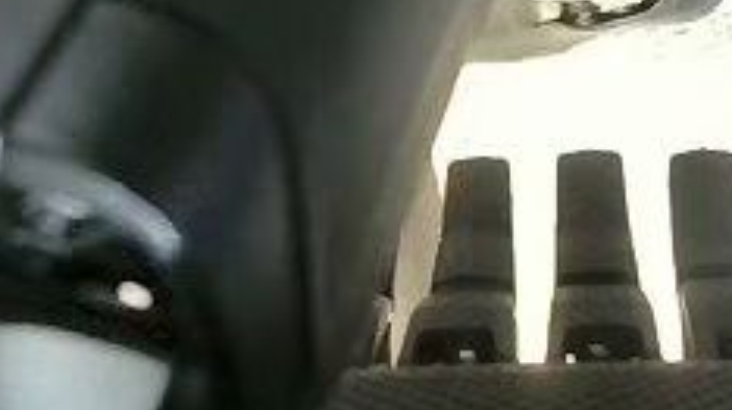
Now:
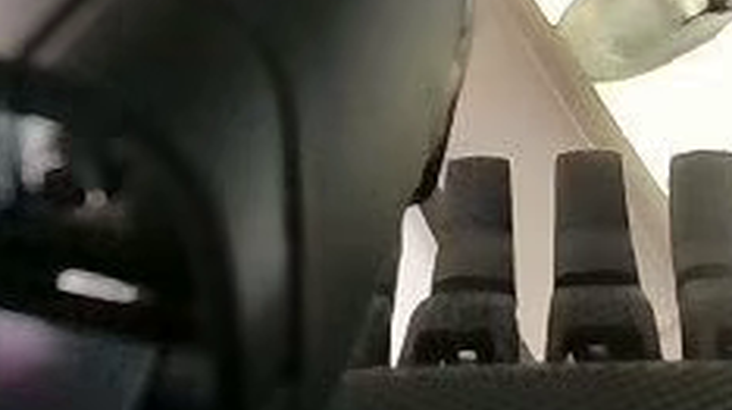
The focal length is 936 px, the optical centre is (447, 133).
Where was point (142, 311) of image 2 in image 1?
on the gripper
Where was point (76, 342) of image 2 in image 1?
on the gripper
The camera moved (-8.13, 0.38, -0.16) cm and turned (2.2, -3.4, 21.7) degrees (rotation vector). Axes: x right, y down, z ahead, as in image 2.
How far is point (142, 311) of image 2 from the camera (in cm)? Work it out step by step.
In image 1: it moves with the camera, so can't triangulate
Estimated depth ≈ 5.4 cm
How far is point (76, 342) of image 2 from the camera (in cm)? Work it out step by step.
In image 1: it moves with the camera, so can't triangulate
Estimated depth ≈ 5.3 cm
